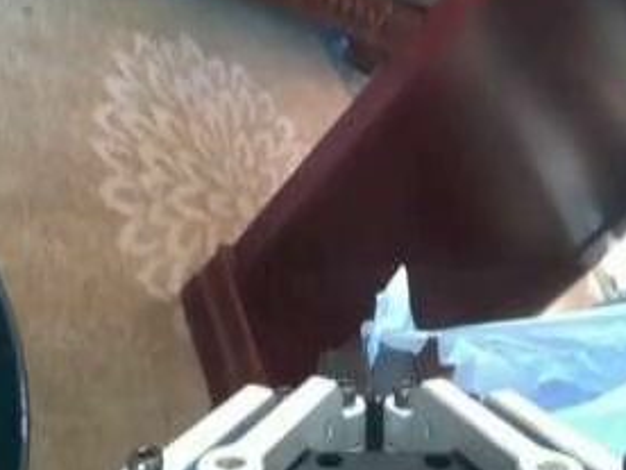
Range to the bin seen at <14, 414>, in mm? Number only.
351
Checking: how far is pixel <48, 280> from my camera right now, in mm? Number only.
704
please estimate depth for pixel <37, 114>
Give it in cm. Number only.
77.9
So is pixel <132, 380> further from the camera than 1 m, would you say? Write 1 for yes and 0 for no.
0
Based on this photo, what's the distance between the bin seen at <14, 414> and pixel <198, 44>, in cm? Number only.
75.3
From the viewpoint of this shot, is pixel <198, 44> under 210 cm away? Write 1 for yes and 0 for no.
1
